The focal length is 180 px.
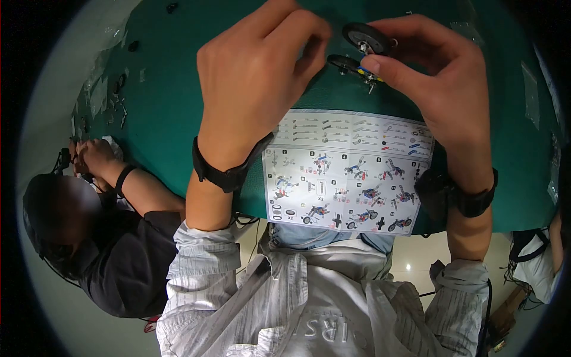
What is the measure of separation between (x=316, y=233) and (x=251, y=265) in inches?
6.47

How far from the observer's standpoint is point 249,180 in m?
0.269

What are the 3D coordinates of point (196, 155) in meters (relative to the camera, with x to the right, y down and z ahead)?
(-0.103, -0.036, 0.167)

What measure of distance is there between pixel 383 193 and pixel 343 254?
215 millimetres

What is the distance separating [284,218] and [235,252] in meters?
0.116

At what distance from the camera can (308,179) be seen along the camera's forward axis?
24.6cm

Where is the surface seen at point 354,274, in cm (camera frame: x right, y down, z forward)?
(13.5, 19.7, 38.0)

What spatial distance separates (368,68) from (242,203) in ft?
0.866

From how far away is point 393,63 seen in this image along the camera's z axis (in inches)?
3.57

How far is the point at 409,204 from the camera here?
225 mm

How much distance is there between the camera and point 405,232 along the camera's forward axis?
0.243 metres

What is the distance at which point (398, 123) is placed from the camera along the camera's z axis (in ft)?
0.609

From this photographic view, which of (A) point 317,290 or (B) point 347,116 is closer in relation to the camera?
(B) point 347,116

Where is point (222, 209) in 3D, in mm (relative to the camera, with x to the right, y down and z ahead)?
(-103, 28, 244)

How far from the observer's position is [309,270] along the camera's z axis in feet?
1.102

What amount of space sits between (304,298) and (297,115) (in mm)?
262

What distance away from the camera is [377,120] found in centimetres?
19.2

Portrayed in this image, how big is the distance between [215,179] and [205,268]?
0.505 feet

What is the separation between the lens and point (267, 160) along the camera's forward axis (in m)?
0.249
